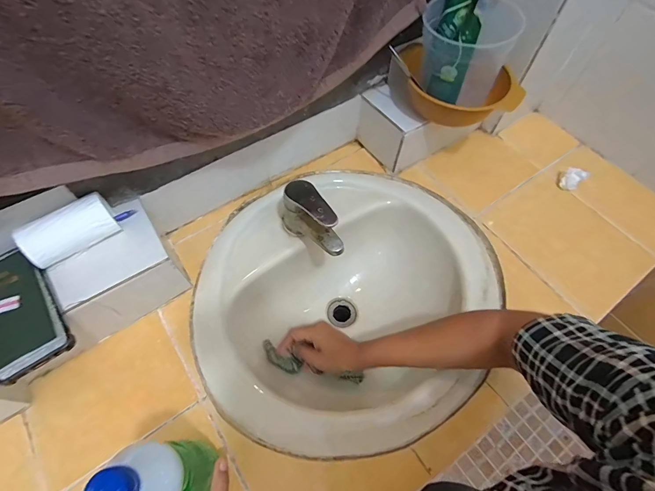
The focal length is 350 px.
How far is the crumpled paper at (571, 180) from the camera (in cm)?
66.8
